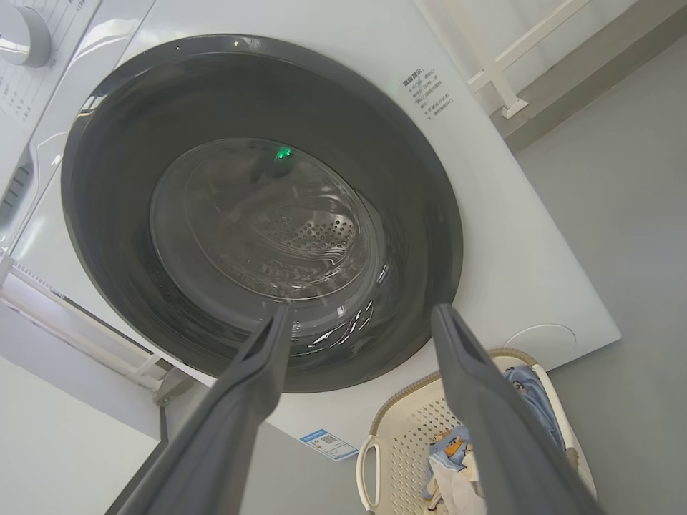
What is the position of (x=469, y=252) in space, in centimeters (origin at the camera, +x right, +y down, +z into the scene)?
(16.0, -0.7, 45.2)

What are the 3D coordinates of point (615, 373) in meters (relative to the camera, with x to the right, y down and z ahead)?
(0.417, 0.176, 0.512)

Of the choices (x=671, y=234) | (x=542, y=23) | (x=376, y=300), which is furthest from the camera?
(x=542, y=23)

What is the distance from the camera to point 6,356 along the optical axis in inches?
54.54

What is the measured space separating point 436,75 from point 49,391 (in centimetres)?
187.7

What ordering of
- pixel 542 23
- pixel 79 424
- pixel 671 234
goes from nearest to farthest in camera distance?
1. pixel 671 234
2. pixel 542 23
3. pixel 79 424

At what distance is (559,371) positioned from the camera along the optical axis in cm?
57.3

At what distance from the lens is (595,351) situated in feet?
1.82

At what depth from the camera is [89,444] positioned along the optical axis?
4.920 ft

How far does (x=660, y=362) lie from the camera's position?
0.48 meters

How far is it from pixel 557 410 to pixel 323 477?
60.9 centimetres

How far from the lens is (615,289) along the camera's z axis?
0.61 meters

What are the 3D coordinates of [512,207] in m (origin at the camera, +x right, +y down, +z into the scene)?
(0.199, -0.059, 0.417)

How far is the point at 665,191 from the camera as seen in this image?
67.5 centimetres

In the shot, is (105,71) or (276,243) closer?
(105,71)

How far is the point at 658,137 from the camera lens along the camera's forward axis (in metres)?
0.79

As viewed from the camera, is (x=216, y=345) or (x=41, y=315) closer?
(x=216, y=345)

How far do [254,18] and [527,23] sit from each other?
118.3 centimetres

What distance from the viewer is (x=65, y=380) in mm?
1524

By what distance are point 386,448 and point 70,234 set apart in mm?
567

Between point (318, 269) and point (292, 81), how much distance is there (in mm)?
269

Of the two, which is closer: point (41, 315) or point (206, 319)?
point (206, 319)

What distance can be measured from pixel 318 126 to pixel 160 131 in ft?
0.55
